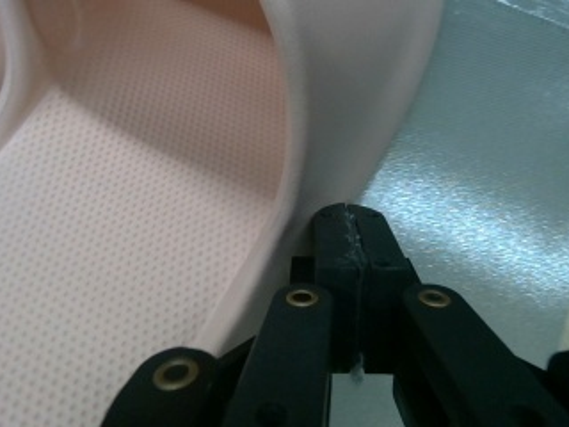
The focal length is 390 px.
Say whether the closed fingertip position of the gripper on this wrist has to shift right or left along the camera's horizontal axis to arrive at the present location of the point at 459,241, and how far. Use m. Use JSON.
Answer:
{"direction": "right", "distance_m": 0.043}

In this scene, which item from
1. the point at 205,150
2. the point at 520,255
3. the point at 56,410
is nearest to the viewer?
the point at 56,410

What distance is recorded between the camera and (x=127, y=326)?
12.4cm

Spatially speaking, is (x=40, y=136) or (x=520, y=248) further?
(x=40, y=136)

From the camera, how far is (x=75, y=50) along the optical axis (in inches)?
7.01

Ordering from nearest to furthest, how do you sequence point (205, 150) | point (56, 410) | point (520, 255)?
point (56, 410) → point (520, 255) → point (205, 150)

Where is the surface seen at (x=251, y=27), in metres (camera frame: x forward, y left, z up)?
(0.182, 0.015, 0.087)

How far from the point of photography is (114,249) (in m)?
0.140

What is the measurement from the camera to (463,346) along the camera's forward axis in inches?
2.25

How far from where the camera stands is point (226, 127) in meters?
0.169

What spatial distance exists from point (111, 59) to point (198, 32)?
1.60 inches

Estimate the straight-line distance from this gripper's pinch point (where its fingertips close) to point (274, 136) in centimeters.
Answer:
7.1

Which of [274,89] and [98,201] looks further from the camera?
[274,89]

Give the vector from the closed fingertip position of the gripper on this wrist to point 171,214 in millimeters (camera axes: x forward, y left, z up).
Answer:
(38, 59, 6)

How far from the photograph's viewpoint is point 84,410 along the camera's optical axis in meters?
0.109

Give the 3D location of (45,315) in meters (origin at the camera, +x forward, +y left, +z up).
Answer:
(0.125, 0.074, -0.032)

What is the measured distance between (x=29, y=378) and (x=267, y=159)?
10.7 centimetres

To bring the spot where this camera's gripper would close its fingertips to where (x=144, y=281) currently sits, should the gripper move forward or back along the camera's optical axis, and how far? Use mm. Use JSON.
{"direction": "forward", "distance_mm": 21}

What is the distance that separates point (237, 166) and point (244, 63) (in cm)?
5.2

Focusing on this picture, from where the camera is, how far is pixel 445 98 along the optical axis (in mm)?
155

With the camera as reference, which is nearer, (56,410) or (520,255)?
(56,410)

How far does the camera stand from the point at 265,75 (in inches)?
6.95

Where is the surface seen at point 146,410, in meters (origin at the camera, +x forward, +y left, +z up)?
(0.053, 0.018, -0.026)

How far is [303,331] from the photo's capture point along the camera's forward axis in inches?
2.49

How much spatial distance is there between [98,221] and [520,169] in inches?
6.43
